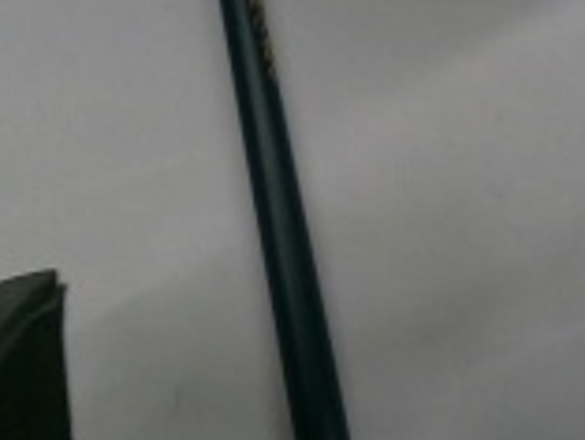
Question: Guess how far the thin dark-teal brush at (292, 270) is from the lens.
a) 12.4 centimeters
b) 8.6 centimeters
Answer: a)

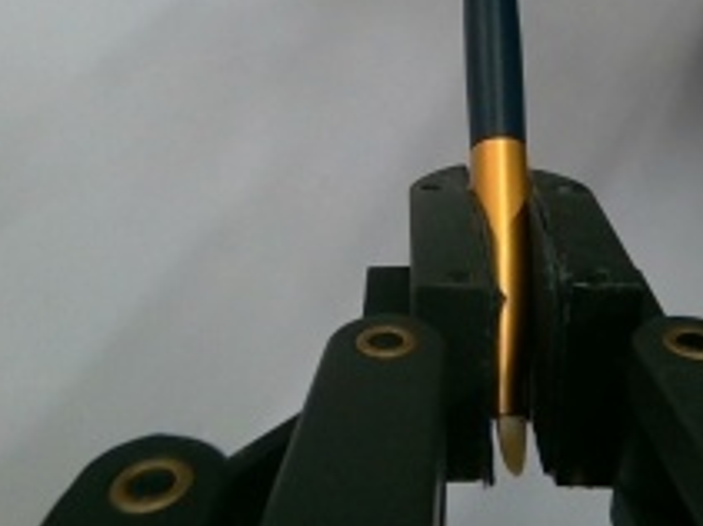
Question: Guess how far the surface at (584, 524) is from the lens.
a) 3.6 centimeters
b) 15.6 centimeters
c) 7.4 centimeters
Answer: b)

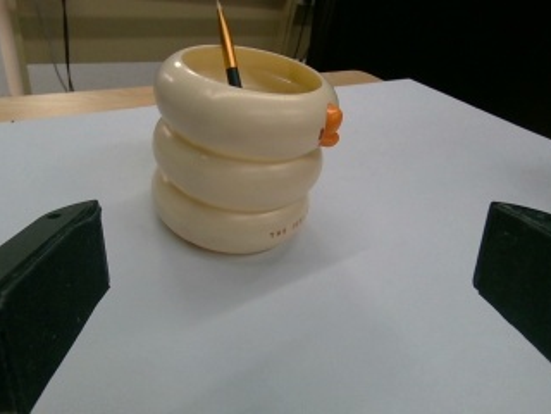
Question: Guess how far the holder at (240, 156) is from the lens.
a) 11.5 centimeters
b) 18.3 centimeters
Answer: b)

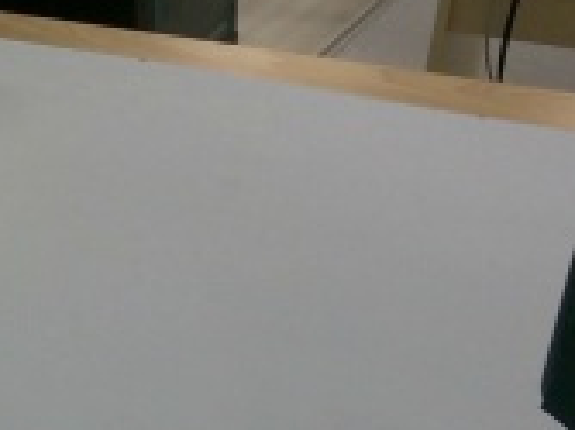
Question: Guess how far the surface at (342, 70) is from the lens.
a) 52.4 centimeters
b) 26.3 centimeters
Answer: a)

